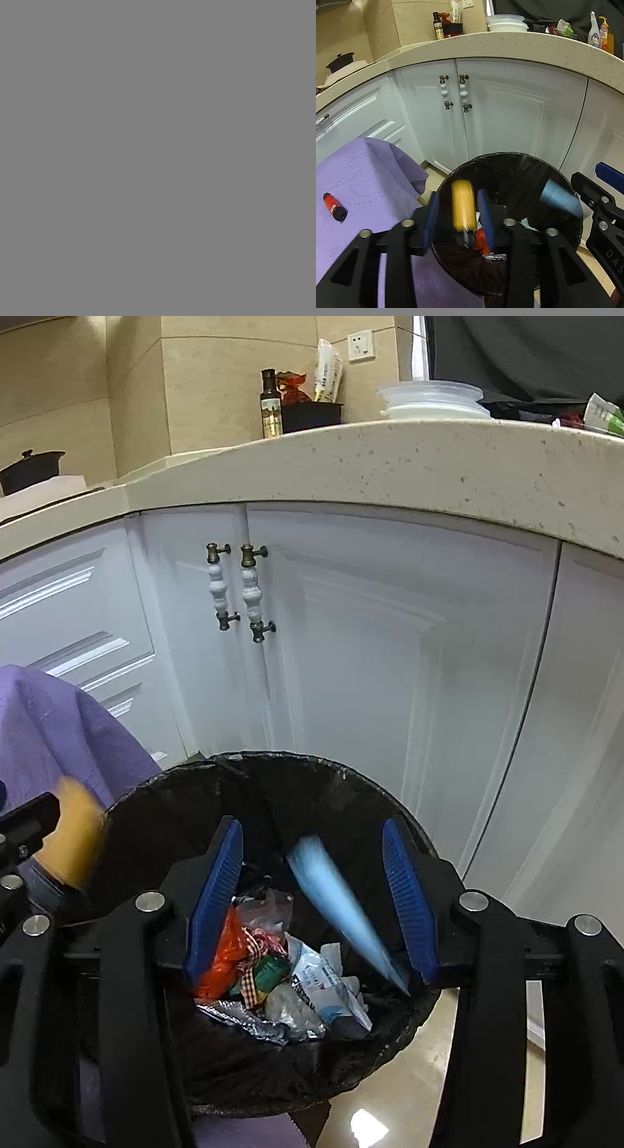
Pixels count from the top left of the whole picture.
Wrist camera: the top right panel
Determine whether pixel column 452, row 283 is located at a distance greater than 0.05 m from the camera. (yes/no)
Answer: Yes
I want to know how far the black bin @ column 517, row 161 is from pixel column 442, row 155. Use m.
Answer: 0.519
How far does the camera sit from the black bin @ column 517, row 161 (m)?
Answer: 0.307
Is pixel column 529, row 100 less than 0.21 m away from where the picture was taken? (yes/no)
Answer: No
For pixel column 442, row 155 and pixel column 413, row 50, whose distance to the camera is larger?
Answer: pixel column 442, row 155
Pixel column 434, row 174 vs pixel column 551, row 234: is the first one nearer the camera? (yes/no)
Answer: No
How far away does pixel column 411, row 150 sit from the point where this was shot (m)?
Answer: 0.851
